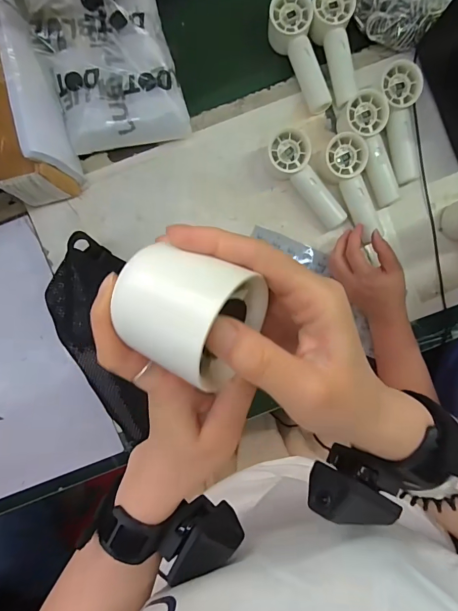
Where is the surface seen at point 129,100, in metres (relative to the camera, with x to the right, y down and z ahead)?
(-0.130, -0.268, 0.521)

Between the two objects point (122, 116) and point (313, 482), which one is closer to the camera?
point (313, 482)

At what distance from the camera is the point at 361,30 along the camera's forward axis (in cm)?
55.2

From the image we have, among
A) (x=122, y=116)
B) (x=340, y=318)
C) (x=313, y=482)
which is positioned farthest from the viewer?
(x=122, y=116)

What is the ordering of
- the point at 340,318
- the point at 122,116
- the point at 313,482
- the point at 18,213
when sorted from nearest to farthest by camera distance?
the point at 340,318 → the point at 313,482 → the point at 122,116 → the point at 18,213

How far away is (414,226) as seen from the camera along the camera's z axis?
0.561 m

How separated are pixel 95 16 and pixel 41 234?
293 millimetres

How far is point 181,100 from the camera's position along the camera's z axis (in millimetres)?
528

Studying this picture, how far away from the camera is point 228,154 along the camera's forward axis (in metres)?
0.562

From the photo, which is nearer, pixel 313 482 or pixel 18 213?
pixel 313 482

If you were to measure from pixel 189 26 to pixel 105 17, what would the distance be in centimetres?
12.6

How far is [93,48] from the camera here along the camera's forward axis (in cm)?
52.1

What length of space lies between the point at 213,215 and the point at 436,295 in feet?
1.160

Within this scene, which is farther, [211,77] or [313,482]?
[211,77]

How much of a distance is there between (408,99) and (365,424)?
1.659ft

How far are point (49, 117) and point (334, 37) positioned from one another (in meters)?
0.396

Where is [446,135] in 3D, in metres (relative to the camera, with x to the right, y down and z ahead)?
(0.320, -0.248, 0.562)

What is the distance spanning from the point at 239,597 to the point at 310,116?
0.573 m

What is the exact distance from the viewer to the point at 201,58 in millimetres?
598

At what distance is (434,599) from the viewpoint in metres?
0.182

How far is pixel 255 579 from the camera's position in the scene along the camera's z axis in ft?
0.720

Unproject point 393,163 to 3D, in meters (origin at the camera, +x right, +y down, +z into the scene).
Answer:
(0.236, -0.203, 0.549)

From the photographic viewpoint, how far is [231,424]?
0.683 feet
